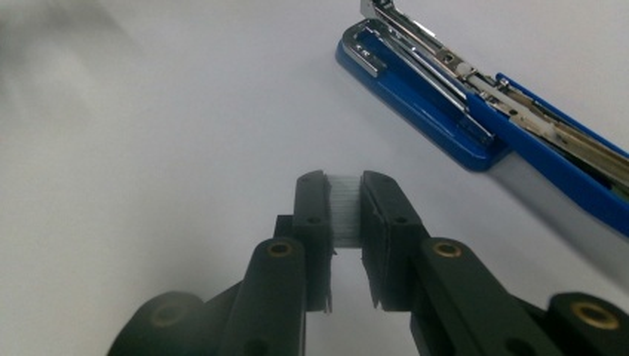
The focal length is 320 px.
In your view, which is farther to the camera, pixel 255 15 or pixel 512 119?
pixel 255 15

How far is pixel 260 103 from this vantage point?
0.22 meters

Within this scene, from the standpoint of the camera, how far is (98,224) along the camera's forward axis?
0.613 ft

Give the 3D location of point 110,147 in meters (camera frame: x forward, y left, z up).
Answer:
(0.215, 0.136, 0.020)

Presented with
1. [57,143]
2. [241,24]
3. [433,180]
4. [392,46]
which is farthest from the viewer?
[241,24]

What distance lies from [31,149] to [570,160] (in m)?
0.32

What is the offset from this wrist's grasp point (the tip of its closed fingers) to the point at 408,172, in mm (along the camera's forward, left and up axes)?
(71, -45, 9)

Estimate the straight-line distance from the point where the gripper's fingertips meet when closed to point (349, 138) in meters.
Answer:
0.09

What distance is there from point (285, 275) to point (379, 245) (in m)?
0.03

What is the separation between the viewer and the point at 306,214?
81 mm

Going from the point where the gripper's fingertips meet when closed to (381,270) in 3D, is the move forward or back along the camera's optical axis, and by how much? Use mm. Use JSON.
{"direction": "back", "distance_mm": 36}

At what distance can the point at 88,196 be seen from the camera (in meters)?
0.20

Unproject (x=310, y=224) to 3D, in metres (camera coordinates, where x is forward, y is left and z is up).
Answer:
(0.077, 0.001, -0.011)

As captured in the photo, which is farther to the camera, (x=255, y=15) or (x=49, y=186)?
(x=255, y=15)

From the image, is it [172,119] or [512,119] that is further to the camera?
[172,119]

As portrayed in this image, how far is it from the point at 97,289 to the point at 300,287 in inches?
6.35

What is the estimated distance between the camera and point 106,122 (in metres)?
0.23

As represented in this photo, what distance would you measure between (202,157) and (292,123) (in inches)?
2.41

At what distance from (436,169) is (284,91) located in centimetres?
11.4

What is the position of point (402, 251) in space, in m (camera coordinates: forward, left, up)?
(0.074, -0.020, -0.017)

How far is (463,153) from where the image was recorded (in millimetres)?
177

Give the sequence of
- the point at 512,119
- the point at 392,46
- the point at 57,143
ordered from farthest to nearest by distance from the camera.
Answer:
the point at 57,143, the point at 392,46, the point at 512,119

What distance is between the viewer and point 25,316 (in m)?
0.17

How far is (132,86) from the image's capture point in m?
0.24

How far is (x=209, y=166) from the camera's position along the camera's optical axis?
0.20 m

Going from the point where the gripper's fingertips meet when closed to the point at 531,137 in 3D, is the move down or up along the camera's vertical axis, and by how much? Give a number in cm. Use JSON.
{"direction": "up", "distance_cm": 2.5}

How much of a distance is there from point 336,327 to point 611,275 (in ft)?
0.42
